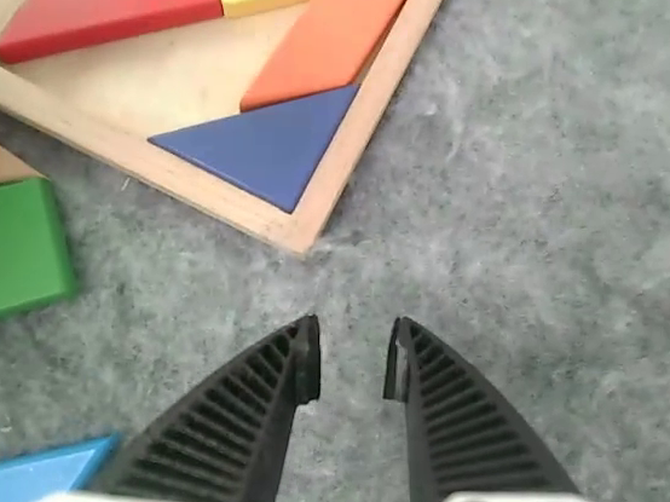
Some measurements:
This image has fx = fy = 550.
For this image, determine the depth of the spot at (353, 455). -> 6.4 inches
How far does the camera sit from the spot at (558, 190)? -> 7.1 inches
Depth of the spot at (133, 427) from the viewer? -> 6.3 inches
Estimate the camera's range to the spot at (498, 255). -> 6.9 inches
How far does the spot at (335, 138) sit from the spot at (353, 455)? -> 3.7 inches
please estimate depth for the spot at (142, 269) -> 6.6 inches
